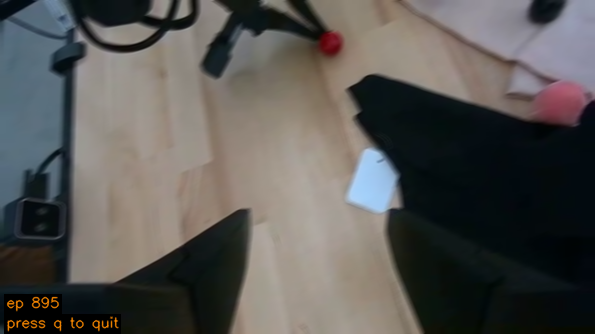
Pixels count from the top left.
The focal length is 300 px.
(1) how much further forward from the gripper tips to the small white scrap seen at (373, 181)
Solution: 14.9 cm.
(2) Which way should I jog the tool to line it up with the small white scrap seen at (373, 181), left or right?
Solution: Right.
